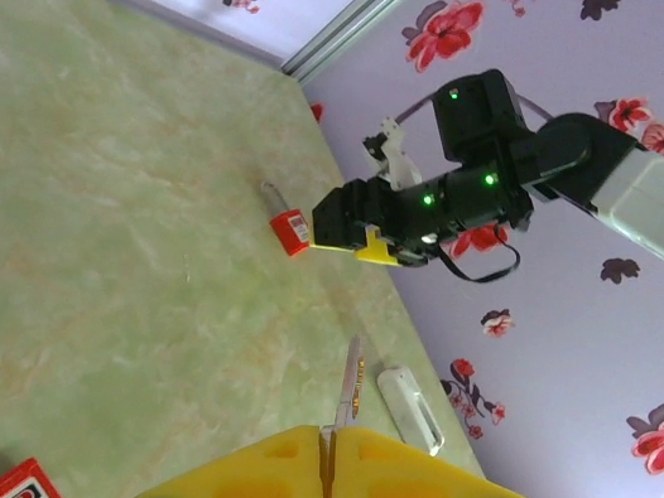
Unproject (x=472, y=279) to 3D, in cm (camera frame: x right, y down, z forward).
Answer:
(19.8, 4.3, 70.2)

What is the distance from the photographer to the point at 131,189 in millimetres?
414

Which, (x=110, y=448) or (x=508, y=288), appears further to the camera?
(x=508, y=288)

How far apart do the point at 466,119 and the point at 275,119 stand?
0.309 meters

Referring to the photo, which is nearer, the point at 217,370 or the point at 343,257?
the point at 217,370

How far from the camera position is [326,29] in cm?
77.3

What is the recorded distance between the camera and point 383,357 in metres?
0.600

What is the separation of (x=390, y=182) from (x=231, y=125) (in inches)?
8.28

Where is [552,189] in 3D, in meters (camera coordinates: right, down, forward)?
(0.171, -0.046, 0.389)

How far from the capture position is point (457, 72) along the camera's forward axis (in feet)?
2.315

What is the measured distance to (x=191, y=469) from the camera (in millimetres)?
333

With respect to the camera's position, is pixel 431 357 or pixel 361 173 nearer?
pixel 431 357

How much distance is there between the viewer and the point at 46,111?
1.252 ft

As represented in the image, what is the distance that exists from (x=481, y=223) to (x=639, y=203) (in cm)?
12.2

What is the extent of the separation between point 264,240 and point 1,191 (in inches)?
9.87

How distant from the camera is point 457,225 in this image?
0.443m

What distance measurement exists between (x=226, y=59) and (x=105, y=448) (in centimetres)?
50.5

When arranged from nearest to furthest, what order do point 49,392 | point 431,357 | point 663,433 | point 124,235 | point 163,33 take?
point 49,392
point 124,235
point 163,33
point 663,433
point 431,357

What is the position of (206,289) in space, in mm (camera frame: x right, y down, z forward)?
(-108, 35, 425)

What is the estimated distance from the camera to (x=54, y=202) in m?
0.350

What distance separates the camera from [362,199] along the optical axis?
0.464 metres

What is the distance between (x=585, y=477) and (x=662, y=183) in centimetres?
47.2

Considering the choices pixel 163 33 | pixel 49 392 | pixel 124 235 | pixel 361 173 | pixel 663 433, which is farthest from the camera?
pixel 361 173
